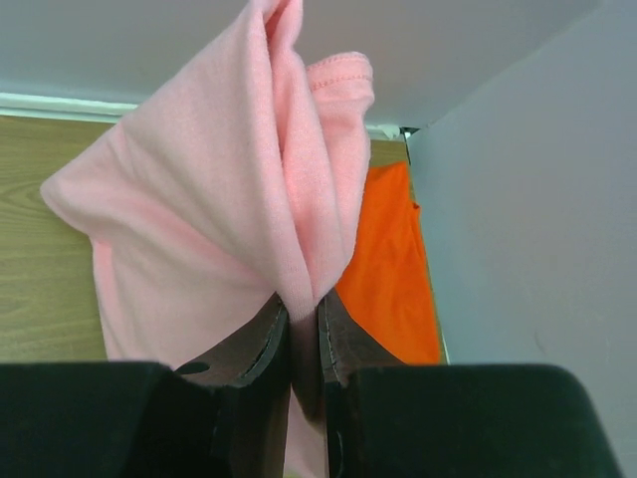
Prompt: From where this photo was taken, how far away is the orange shirt at <388, 270>? No need to be exact. Answer in a sentence.
Response: The camera sees the orange shirt at <388, 270> at a depth of 363 mm.

Prompt: What's the additional depth of the spot at <420, 255> compared with the spot at <324, 109>? No need to be exact. Answer in a sentence.
Response: Subtracting the depth of the spot at <324, 109> from that of the spot at <420, 255> gives 259 mm.

Prompt: Does the camera see the spot at <477, 64> from a shorter distance than the pink shirt at <214, 220>?
Response: Nope

Prompt: Estimate the distance from the camera to the spot at <607, 159>. No need to be exact. Answer in a sentence.
Response: The camera sees the spot at <607, 159> at a depth of 298 mm.

Prompt: What's the depth of the spot at <224, 156> in this frame? No need to be exact. Answer in a sentence.
Response: Seen from the camera, the spot at <224, 156> lies at a depth of 129 mm.

Prompt: Straight-line distance, the spot at <420, 255> to the spot at <494, 271>? No need to be exact. Answer in a sentence.
Response: In the real scene, the spot at <420, 255> and the spot at <494, 271> are separated by 81 mm, point to point.

Prompt: camera to the spot at <385, 89> distance pls
No need to be exact. Answer in a sentence.
Response: The image puts the spot at <385, 89> at a depth of 372 mm.

Prompt: Range to the spot at <494, 271>? No need to be exact. Answer in a sentence.
Response: The range from the camera to the spot at <494, 271> is 397 mm.

